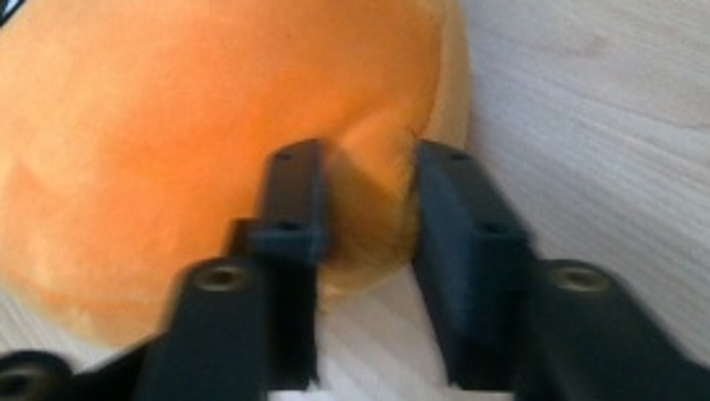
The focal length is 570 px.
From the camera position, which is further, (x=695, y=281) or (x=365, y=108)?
(x=695, y=281)

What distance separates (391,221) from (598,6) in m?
0.125

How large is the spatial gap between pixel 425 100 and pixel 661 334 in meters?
0.073

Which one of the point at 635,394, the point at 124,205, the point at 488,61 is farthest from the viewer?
the point at 488,61

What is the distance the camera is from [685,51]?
17.5 centimetres

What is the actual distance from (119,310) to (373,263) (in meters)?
0.050

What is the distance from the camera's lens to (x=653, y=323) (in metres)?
0.068

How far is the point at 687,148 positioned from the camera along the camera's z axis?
0.547 ft

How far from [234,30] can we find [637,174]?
12.3 centimetres

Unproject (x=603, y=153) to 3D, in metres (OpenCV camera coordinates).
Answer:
(0.073, -0.014, 0.173)

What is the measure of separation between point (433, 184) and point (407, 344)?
88 mm

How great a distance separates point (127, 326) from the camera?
11.1 cm

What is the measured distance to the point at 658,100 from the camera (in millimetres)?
173

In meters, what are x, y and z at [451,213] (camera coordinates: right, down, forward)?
(0.014, 0.002, 0.087)

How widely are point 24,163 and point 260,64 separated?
52 mm

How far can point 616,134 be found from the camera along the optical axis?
0.173 metres

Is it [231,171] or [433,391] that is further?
[433,391]

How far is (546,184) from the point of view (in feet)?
0.572

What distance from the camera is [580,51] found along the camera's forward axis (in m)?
0.184

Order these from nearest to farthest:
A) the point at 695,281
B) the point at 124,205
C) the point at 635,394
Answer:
the point at 635,394
the point at 124,205
the point at 695,281

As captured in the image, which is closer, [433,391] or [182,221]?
[182,221]

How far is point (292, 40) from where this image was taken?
11.1 cm

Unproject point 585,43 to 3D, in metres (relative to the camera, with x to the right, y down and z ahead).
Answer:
(0.073, -0.050, 0.184)
